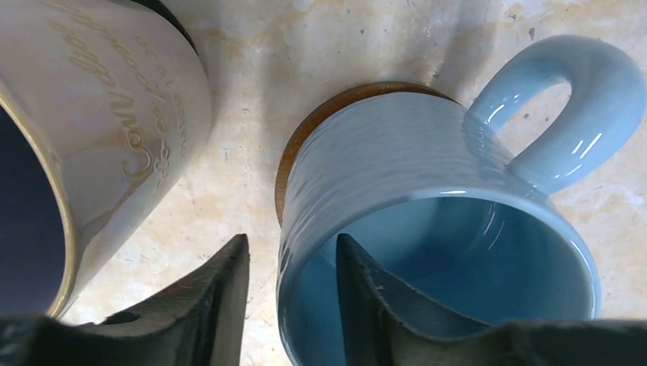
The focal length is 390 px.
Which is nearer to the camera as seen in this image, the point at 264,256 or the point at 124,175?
the point at 124,175

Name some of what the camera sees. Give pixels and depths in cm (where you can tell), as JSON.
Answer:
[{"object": "light blue cup", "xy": [425, 149], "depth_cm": 11.6}, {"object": "brown saucer", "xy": [318, 122]}, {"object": "grey mug", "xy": [129, 104], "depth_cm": 10.0}]

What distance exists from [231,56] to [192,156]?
51 millimetres

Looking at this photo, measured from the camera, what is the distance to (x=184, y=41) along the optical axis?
0.160 metres

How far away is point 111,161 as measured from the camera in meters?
0.089

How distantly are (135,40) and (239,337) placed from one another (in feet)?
0.318

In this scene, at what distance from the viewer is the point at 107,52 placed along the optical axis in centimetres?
10.0

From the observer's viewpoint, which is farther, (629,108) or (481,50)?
(481,50)

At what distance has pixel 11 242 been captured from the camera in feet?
0.365

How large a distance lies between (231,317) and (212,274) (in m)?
0.013

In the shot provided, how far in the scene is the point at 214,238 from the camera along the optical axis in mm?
213

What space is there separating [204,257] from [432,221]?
0.414 feet

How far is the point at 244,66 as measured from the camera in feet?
0.584

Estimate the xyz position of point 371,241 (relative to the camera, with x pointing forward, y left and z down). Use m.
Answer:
(0.189, -0.023, 0.028)

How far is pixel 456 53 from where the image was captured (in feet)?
0.579

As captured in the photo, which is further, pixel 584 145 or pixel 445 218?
pixel 445 218

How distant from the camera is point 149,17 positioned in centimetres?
14.6

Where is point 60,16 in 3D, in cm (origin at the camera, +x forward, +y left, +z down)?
(9.4, 6.6, -4.2)
